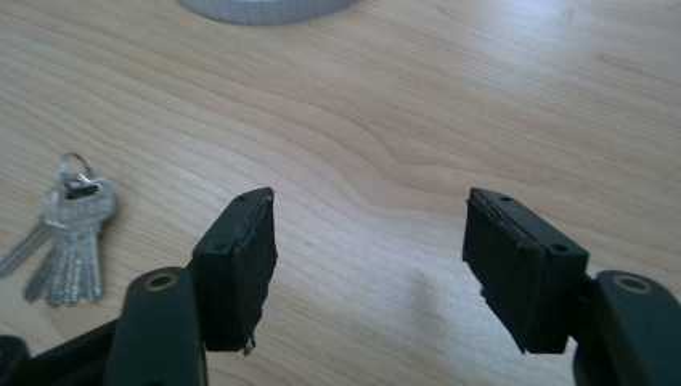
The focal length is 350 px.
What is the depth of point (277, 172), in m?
0.16
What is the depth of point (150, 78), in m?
0.19
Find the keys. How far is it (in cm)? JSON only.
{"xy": [68, 234], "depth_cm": 14.7}
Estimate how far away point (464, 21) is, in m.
0.20
